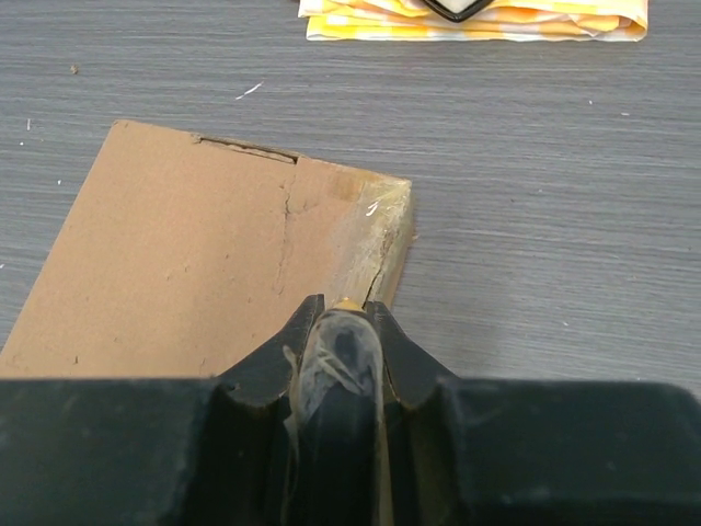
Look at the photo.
I need the depth offset of the spot at pixel (56, 58) relative to the spot at pixel (500, 105), please.
1. 0.04 metres
2. 0.08 metres
-> 2. 0.08 metres
Report the depth value at the spot at pixel (364, 385).
1. 0.04 metres
2. 0.09 metres
-> 2. 0.09 metres
Of the two, the spot at pixel (137, 354) and the spot at pixel (226, 42), which one is farther back?
1. the spot at pixel (137, 354)
2. the spot at pixel (226, 42)
-> 2. the spot at pixel (226, 42)
depth of the spot at pixel (298, 128)
1. 0.30 metres
2. 0.16 metres
3. 0.58 metres
4. 0.08 metres
-> 1. 0.30 metres
Quick one: depth of the spot at pixel (409, 352)?
1. 0.06 metres
2. 0.10 metres
3. 0.04 metres
-> 2. 0.10 metres
